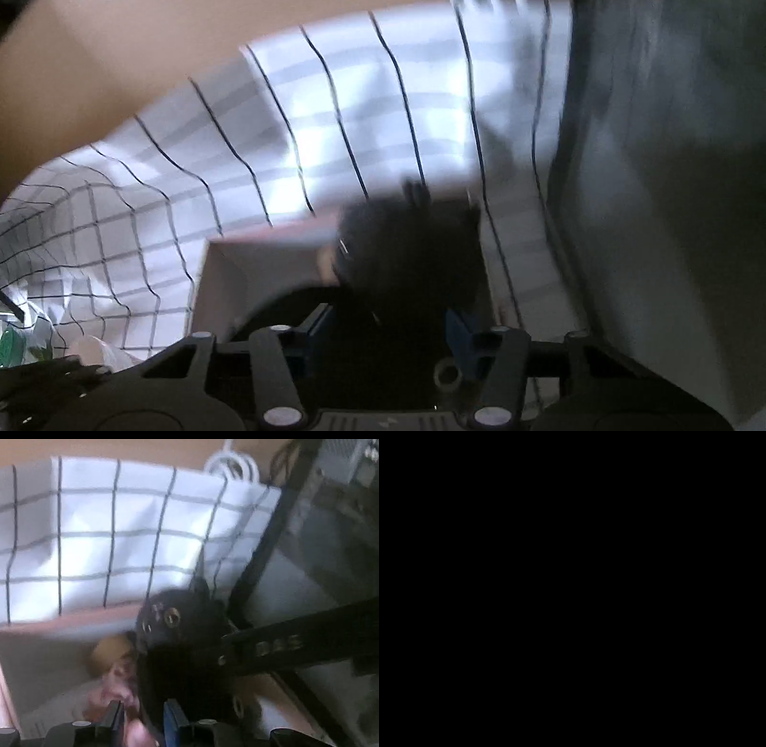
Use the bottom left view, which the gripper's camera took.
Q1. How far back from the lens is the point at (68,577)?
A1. Approximately 28.2 cm

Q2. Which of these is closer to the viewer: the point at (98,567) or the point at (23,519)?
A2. The point at (23,519)

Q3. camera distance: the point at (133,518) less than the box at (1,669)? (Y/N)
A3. N

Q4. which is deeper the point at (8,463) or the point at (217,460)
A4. The point at (217,460)

